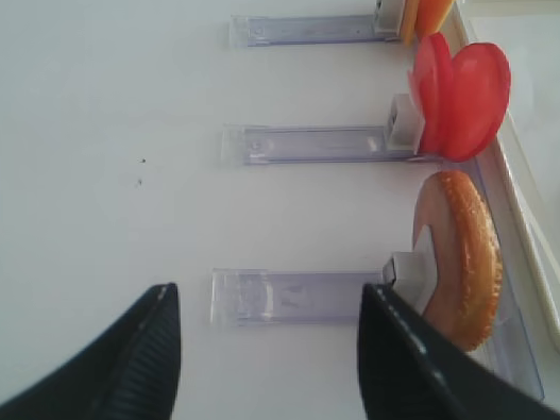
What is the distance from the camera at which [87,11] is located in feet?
1.730

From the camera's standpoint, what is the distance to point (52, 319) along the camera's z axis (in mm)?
353

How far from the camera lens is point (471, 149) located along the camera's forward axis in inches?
14.49

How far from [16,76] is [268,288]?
12.85 inches

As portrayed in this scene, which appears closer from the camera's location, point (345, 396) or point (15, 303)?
point (345, 396)

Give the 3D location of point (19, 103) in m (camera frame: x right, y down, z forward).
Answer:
(-0.235, -0.096, 0.462)

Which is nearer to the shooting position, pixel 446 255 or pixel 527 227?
pixel 446 255

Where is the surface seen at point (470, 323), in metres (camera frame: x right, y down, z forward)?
(0.083, 0.050, 0.235)

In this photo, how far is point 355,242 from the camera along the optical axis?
365mm

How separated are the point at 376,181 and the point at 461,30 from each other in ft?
0.568

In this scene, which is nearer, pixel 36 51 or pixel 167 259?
pixel 167 259

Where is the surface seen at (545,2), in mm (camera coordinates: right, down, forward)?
(246, -192, 484)

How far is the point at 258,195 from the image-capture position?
1.293 ft

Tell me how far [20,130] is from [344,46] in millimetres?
299

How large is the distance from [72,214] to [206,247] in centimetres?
11.0

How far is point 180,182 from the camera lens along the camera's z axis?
0.404 m

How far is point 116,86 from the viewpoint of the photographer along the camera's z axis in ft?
1.534

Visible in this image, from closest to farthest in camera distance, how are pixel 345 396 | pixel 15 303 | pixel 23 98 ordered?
pixel 345 396 → pixel 15 303 → pixel 23 98

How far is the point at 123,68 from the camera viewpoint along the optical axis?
0.479 meters

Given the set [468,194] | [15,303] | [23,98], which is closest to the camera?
[468,194]

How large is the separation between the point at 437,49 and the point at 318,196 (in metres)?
0.130

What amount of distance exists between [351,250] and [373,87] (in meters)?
0.162

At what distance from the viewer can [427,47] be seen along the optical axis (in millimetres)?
344
